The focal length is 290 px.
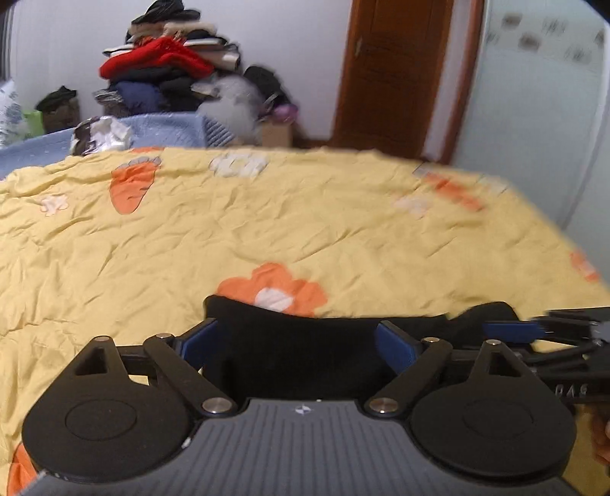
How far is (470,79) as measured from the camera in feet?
3.354

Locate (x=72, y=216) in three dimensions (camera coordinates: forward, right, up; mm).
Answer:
(304, -334, 58)

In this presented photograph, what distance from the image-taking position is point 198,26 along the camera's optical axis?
1.346m

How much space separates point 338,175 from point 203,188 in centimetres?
22.1

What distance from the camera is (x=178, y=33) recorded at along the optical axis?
121.3 centimetres

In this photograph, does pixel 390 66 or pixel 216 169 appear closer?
pixel 216 169

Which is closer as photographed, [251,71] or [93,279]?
[93,279]

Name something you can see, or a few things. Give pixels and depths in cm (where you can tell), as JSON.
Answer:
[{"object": "brown door", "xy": [397, 73], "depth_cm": 195.8}, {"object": "blue blanket", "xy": [172, 130], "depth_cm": 68.5}, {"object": "pale sliding wardrobe", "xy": [534, 115]}, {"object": "black pants", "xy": [267, 317], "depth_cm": 20.0}, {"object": "yellow flowered quilt", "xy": [191, 237], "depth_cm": 30.4}]

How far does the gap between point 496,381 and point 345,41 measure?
8.175ft

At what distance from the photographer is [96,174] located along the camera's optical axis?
0.395 m

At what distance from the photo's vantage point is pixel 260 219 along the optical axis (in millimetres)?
345

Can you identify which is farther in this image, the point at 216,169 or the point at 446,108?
the point at 446,108

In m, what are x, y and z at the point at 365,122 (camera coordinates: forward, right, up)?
(2.218, 0.513, 1.159)

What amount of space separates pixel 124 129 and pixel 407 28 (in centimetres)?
233.6

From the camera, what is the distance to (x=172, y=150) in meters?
0.502

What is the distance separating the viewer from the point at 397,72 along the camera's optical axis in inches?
76.80

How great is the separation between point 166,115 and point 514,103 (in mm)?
1303

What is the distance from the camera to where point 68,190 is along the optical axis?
0.354 metres
